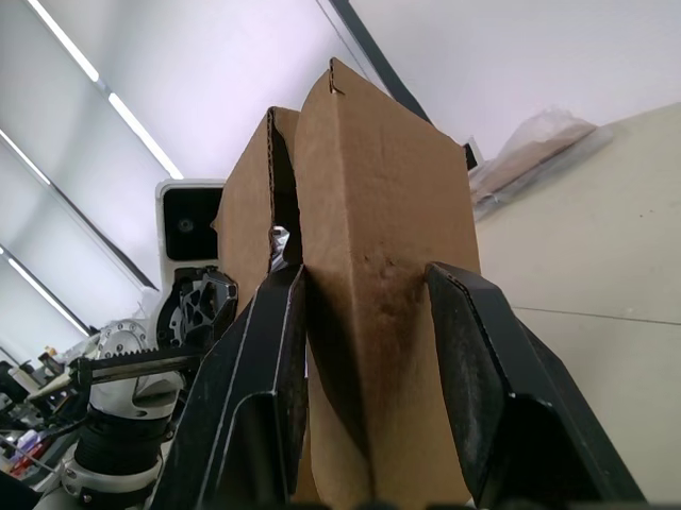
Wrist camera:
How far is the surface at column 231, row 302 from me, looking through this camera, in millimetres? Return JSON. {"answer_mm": 137}
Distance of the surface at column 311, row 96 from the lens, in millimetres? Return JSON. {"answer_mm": 101}
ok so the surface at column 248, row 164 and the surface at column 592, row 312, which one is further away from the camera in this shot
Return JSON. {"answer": "surface at column 592, row 312"}
